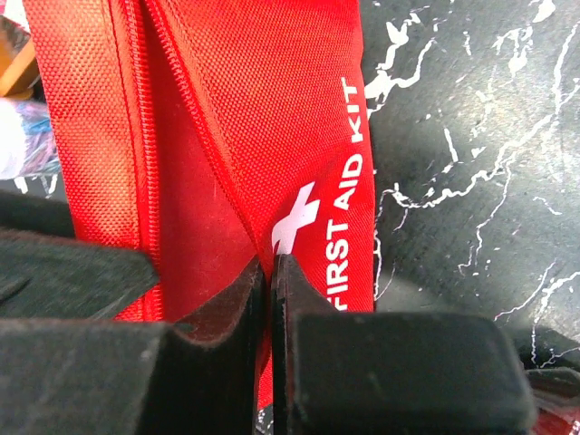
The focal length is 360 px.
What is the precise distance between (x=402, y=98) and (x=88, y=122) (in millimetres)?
147

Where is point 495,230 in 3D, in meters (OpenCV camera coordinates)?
(0.103, 0.005, 0.177)

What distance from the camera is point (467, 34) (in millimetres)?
167

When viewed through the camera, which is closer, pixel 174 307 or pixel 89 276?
pixel 89 276

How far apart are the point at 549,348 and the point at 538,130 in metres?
0.108

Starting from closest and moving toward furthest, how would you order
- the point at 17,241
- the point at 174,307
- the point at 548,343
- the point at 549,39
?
1. the point at 17,241
2. the point at 174,307
3. the point at 549,39
4. the point at 548,343

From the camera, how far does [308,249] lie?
151 mm

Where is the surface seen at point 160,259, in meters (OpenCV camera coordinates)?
(-0.042, 0.012, 0.115)

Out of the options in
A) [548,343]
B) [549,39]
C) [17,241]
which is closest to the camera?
[17,241]

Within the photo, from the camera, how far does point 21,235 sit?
0.089m

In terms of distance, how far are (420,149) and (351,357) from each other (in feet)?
0.564

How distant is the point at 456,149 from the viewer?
0.178 meters

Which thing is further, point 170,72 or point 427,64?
point 427,64

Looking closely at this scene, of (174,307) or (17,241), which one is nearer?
(17,241)

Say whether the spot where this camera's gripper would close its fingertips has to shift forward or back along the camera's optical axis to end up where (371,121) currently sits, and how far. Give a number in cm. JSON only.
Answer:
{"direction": "forward", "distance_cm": 4.3}

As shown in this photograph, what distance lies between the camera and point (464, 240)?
7.24 inches

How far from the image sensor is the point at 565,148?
0.523ft

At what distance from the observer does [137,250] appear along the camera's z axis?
4.28 inches

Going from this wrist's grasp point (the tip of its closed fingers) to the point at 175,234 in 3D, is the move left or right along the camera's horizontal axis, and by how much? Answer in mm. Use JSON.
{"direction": "left", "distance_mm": 31}

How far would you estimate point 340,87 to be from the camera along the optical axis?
0.478 feet

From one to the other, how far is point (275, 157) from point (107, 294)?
0.220ft

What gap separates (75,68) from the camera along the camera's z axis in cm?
9.6

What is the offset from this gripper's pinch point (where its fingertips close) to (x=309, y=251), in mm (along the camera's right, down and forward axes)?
(16, -4, 2)

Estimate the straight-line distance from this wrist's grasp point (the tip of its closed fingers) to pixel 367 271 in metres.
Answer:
0.057

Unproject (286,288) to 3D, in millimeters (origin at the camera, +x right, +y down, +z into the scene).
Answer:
(-1, 19, 102)

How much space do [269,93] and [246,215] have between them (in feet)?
0.135

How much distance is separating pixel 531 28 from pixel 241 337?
7.13 inches
